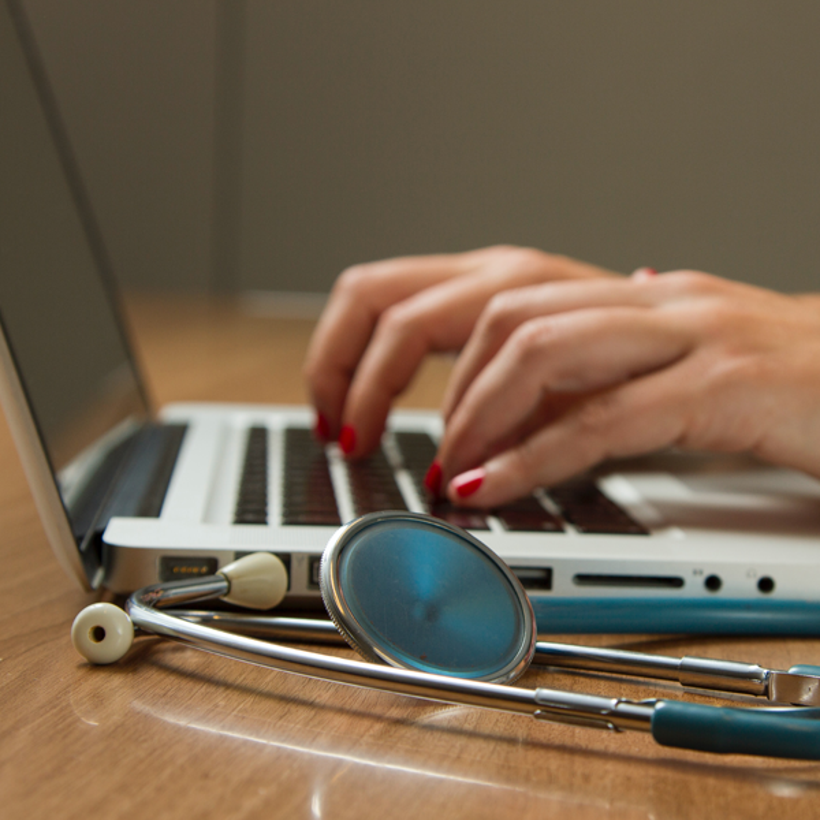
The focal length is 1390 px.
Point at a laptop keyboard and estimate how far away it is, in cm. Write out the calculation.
Location: (386, 489)
Edges: (242, 473), (644, 530)
Apparent size = √((644 − 242)² + (530 − 473)²) = 406 px
Real size ≈ 10.9 cm
Depth = focal length × real size ÷ apparent size = 1390 × 10.9 ÷ 406 = 37.3 cm
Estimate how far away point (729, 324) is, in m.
0.386
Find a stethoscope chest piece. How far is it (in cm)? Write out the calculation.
Location: (427, 597)
Edges: (325, 551), (533, 649)
Apparent size = √((533 − 325)² + (649 − 551)²) = 230 px
Real size ≈ 4.6 cm
Depth = focal length × real size ÷ apparent size = 1390 × 4.6 ÷ 230 = 27.8 cm
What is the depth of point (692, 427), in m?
0.373
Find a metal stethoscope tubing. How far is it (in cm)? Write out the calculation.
Location: (372, 674)
Edges: (126, 608), (647, 727)
Apparent size = √((647 − 126)² + (727 − 608)²) = 534 px
Real size ≈ 10.0 cm
Depth = focal length × real size ÷ apparent size = 1390 × 10.0 ÷ 534 = 26.0 cm
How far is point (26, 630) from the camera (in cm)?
29.7
